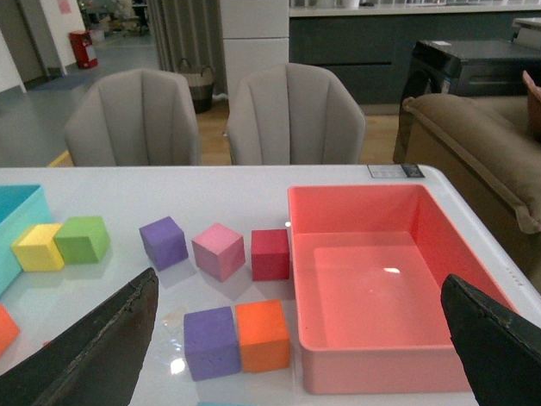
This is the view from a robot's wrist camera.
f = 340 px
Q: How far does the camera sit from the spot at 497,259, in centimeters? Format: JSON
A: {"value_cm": 60.0}
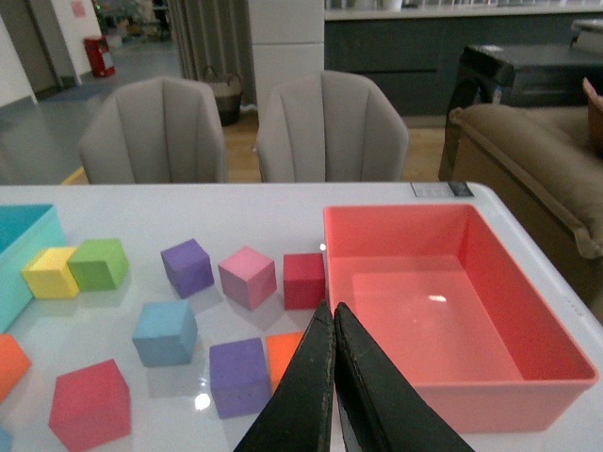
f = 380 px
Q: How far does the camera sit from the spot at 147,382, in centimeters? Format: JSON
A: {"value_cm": 47.1}
